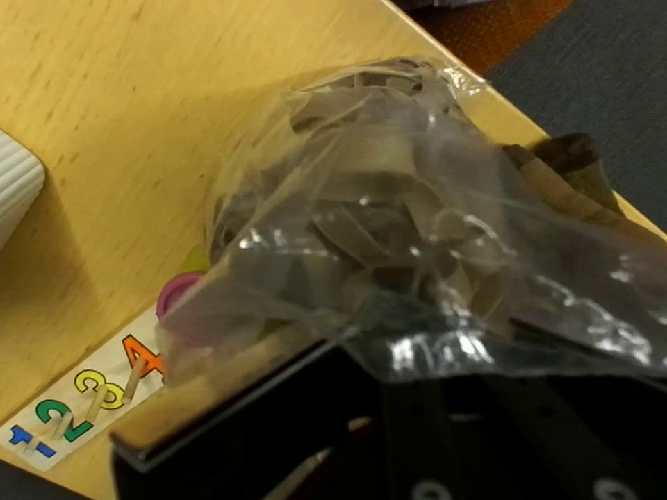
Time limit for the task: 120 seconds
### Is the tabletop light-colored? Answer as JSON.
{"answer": "yes"}

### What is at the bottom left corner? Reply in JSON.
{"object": "strip with colorful numbers"}

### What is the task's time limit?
The time limit is 120 seconds.

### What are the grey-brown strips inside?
A clear plastic bag

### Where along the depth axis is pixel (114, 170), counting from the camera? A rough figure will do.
~31 cm.

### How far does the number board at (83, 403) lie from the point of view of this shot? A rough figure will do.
~38 cm.

